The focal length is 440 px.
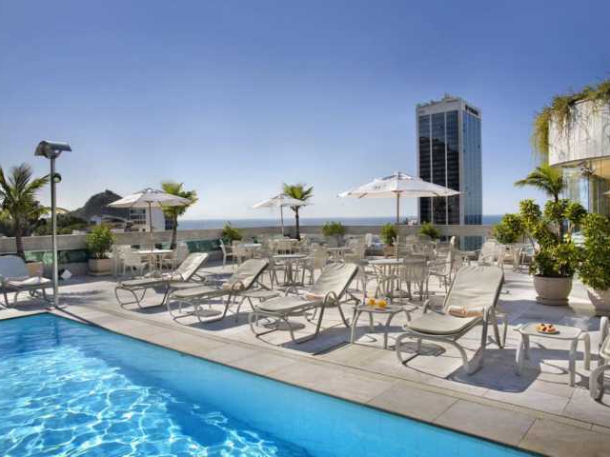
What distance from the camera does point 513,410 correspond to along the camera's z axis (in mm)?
3418

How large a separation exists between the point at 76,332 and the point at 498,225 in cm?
1135

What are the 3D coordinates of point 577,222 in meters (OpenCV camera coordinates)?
(4.43, -0.10, 7.28)

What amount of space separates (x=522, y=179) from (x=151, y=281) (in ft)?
48.7

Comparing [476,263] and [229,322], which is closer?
[229,322]

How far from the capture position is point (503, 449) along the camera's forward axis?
293 cm

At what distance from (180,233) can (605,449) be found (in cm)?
1444

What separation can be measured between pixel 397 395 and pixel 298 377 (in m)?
0.99

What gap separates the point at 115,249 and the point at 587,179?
37.9ft

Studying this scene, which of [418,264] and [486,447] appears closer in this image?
[486,447]

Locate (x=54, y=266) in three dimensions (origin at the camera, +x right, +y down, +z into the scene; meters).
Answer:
(-4.65, 0.70, 8.01)

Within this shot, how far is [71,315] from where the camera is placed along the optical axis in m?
7.38

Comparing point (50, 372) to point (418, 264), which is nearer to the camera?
point (50, 372)

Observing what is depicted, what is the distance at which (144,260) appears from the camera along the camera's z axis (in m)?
13.8

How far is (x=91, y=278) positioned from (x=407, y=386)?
10333 millimetres

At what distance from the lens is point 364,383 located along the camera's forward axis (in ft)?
13.4

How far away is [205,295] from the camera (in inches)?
268

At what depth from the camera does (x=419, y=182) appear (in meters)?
8.82

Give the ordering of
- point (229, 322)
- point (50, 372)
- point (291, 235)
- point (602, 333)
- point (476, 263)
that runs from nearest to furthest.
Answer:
point (602, 333)
point (50, 372)
point (229, 322)
point (476, 263)
point (291, 235)

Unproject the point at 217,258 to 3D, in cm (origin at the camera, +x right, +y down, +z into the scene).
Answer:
(-327, 112, 1630)

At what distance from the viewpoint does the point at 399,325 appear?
20.5ft

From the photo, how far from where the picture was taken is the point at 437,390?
12.6ft

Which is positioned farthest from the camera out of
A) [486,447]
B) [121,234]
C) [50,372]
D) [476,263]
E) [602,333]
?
[121,234]
